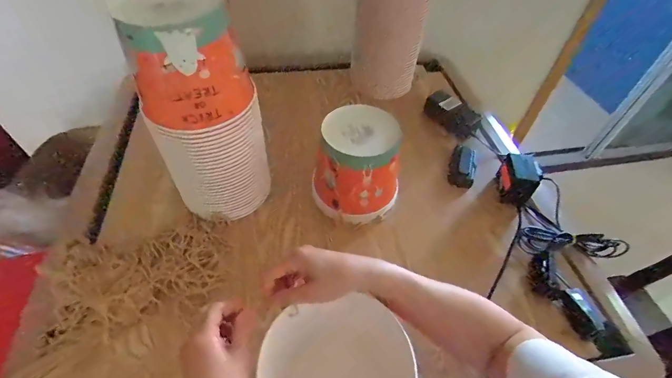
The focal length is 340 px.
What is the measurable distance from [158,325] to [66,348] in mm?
112

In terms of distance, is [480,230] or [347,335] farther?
[480,230]

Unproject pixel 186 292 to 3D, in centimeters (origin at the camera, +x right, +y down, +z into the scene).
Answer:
(-22.7, 15.7, 50.9)

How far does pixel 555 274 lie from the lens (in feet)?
1.761

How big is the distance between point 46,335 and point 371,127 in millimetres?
555

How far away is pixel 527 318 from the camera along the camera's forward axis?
558 millimetres

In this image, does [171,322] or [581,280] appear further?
[581,280]

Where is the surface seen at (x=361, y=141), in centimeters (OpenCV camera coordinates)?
(4.1, -7.7, 54.5)

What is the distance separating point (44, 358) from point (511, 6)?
976 millimetres

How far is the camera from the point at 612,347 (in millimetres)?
490

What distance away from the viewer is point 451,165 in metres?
0.735

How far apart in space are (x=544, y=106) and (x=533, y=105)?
0.128 feet

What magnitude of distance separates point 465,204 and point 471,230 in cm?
6.0

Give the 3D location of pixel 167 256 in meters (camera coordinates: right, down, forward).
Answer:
(-0.267, 0.106, 0.534)

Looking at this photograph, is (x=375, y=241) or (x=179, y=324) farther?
(x=375, y=241)

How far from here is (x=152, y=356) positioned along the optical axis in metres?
0.468

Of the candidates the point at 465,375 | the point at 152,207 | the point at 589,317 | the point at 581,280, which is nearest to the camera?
the point at 465,375

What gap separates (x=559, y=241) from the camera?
23.49 inches

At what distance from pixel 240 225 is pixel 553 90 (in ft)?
3.611

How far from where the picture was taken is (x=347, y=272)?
1.239 ft

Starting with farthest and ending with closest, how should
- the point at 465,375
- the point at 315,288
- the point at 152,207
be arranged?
the point at 152,207 → the point at 465,375 → the point at 315,288

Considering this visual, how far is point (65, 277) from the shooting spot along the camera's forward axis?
49.1 centimetres

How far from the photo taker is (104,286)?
49.8cm
